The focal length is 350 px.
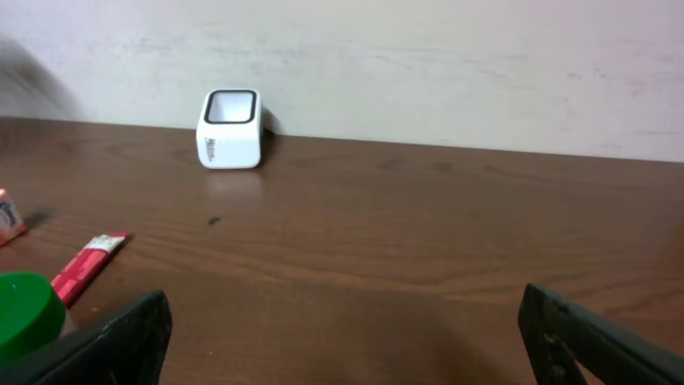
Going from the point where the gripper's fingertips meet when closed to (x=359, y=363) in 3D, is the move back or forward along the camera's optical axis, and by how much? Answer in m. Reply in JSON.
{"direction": "forward", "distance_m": 0.160}

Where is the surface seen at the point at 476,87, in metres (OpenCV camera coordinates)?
(0.214, -0.162, 0.538)

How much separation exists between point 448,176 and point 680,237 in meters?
0.266

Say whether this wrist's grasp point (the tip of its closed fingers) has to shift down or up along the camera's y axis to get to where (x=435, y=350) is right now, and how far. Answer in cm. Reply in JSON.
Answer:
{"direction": "down", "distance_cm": 8.8}

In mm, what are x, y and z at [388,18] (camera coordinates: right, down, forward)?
(73, -252, 506)

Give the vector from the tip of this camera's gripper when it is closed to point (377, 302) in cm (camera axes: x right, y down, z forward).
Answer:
(3.4, 6.3, 21.0)

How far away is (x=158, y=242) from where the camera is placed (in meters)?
0.366

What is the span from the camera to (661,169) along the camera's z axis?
0.541m

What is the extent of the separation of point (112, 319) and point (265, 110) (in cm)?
56.1

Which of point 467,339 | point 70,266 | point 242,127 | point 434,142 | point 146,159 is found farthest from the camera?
point 434,142

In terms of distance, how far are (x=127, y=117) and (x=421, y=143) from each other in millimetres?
543

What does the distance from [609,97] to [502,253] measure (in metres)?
0.355

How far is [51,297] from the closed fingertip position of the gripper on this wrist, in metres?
0.194

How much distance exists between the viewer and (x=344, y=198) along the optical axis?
0.449 metres

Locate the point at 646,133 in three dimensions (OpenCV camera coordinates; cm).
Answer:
(48.4, -9.1, 54.1)

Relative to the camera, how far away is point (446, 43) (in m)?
0.513

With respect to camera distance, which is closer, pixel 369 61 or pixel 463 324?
pixel 463 324

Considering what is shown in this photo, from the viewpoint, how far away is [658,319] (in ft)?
0.964

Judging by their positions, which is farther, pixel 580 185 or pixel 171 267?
pixel 580 185

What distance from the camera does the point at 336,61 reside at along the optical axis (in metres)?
0.547

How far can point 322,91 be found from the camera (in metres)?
0.574

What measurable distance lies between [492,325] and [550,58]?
420 millimetres

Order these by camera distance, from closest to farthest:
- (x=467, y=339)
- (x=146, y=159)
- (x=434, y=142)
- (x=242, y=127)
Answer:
1. (x=467, y=339)
2. (x=242, y=127)
3. (x=146, y=159)
4. (x=434, y=142)

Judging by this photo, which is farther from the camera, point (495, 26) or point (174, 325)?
point (495, 26)

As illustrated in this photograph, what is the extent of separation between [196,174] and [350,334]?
1.091ft

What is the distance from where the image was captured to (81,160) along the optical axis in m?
0.520

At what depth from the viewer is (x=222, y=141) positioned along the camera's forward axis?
0.480 m
